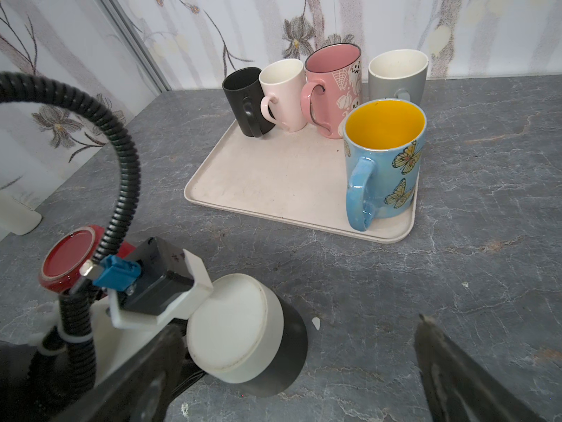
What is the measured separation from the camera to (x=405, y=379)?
0.216m

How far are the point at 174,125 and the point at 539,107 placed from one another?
0.742 metres

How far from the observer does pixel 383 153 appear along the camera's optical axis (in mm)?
223

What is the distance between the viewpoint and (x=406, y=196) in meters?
0.277

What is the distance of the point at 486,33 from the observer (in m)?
0.402

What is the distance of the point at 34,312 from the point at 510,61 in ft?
2.989

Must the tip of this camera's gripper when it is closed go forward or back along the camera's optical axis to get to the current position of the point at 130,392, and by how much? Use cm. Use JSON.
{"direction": "back", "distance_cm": 2.3}

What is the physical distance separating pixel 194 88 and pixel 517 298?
2.931 feet

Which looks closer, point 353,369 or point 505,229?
point 353,369

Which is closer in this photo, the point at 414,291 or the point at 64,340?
the point at 64,340

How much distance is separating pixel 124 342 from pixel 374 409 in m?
0.211

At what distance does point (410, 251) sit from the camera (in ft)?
0.910

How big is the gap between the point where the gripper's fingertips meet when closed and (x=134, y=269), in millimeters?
109

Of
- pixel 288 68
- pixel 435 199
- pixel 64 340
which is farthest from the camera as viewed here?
pixel 288 68

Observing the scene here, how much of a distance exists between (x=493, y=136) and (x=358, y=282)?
0.982ft

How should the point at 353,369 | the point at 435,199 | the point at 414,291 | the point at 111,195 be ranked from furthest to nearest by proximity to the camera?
the point at 111,195
the point at 435,199
the point at 414,291
the point at 353,369

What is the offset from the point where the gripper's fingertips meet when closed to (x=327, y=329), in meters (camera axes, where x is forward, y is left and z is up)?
(0.164, -0.045, -0.073)

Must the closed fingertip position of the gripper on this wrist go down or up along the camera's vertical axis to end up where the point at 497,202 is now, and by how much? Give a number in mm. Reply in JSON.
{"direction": "up", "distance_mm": 58}

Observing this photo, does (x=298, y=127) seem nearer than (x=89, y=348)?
No

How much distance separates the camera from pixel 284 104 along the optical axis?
1.350ft

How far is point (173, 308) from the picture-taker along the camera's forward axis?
0.154 meters

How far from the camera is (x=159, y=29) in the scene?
0.679m

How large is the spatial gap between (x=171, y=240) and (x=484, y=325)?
16.51 inches

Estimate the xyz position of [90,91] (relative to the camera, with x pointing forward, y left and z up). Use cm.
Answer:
(67.1, 51.0, 30.1)

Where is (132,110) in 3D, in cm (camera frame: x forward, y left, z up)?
(76.8, 45.8, 29.3)

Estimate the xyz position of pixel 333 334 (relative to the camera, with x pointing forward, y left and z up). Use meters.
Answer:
(0.255, -0.058, -0.123)

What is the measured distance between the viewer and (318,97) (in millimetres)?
362
